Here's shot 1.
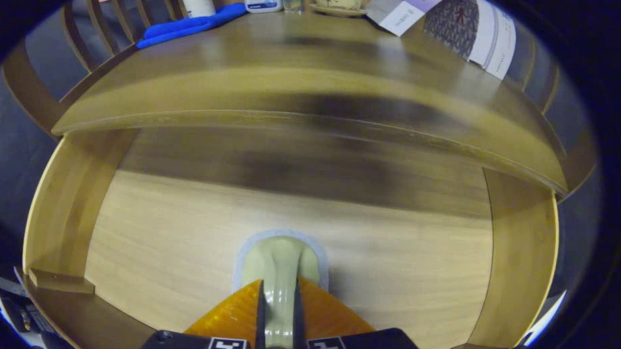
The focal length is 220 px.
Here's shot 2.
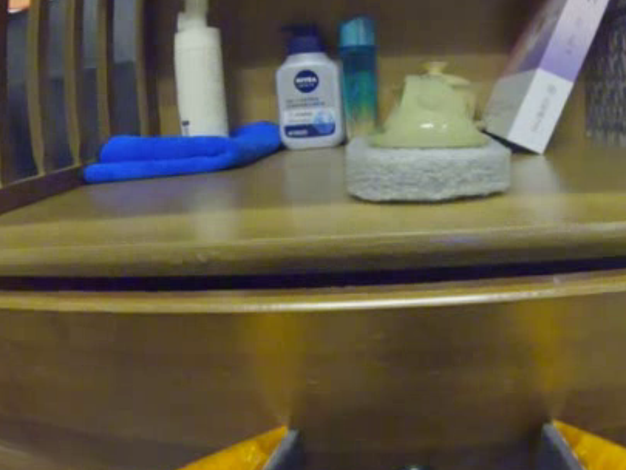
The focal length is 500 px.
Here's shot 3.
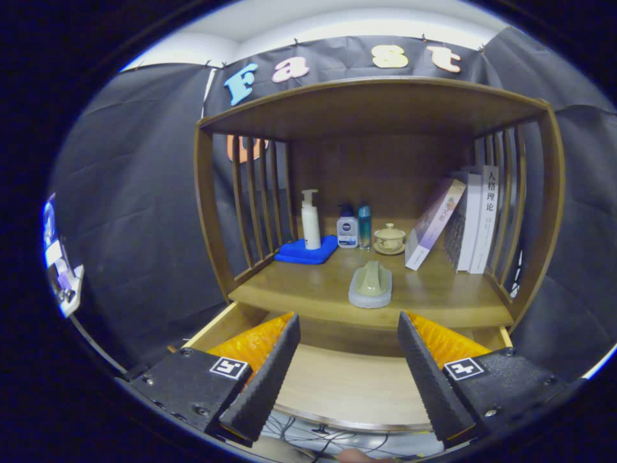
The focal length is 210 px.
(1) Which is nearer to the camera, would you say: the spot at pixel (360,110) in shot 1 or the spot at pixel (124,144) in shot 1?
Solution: The spot at pixel (360,110) in shot 1
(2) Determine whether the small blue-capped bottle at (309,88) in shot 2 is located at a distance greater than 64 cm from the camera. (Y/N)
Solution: N
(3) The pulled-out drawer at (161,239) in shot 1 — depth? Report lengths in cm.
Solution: 16.5 cm
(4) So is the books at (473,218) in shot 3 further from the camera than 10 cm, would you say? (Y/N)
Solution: Y
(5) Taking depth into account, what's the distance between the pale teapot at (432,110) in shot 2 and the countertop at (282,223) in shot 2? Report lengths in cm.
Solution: 8.4 cm
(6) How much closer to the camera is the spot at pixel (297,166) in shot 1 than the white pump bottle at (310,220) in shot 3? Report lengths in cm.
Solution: 34.3 cm
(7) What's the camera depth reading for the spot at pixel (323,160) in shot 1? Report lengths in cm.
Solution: 21.7 cm
